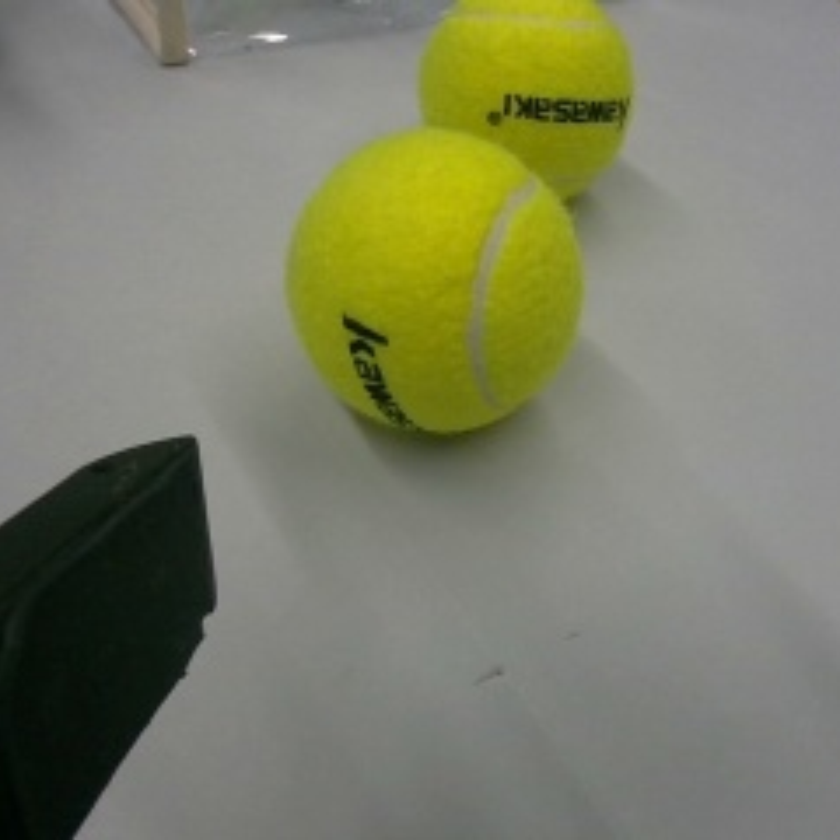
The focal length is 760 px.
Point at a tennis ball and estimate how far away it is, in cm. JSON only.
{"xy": [435, 257], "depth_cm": 14.3}
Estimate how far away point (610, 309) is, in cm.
22.5
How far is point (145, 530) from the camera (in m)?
0.073
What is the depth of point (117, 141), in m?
0.252
